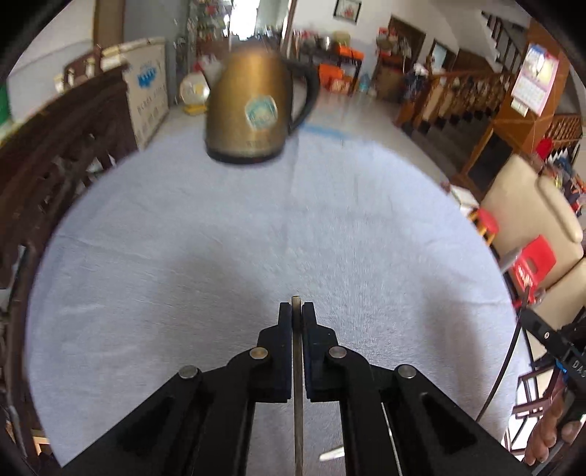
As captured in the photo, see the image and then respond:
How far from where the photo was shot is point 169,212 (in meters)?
0.285

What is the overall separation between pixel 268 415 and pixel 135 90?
1.809 meters

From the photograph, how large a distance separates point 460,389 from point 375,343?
0.519 feet

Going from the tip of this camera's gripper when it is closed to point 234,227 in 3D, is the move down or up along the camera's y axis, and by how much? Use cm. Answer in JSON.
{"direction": "up", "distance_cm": 6.6}

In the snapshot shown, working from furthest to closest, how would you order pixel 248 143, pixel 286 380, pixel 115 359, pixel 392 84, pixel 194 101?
pixel 392 84, pixel 194 101, pixel 248 143, pixel 115 359, pixel 286 380

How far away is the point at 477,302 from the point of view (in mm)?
281

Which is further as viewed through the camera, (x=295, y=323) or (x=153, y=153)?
(x=153, y=153)

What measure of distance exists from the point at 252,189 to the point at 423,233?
0.299 metres

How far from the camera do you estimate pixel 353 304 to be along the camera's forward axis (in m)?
0.250

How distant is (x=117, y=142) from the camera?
430mm

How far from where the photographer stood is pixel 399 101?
3366 mm

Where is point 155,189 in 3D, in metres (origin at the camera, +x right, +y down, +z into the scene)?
(-0.224, -0.102, 0.309)

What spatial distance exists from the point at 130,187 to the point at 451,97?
3.576 metres

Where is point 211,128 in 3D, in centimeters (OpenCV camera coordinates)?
(-14.3, -21.7, 33.7)

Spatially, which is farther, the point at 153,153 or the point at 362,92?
the point at 362,92

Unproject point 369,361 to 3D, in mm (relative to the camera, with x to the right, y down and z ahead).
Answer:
(84, 119, 213)

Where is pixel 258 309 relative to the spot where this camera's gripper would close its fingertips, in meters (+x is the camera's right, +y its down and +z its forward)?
(-0.036, 0.027, 0.100)

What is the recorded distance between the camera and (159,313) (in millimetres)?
206

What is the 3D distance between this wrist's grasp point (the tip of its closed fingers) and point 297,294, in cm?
11.8

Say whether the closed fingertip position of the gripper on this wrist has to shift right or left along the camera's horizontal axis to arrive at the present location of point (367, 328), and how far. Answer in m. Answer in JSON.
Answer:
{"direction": "right", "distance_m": 0.085}

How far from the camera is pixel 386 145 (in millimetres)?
1997

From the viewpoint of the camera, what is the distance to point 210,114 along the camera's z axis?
1.047 feet

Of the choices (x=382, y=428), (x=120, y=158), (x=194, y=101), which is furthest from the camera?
(x=194, y=101)

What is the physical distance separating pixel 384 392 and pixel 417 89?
325.7cm

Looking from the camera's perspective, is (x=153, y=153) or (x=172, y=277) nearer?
(x=172, y=277)

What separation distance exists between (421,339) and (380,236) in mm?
163

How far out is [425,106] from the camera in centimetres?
208.6
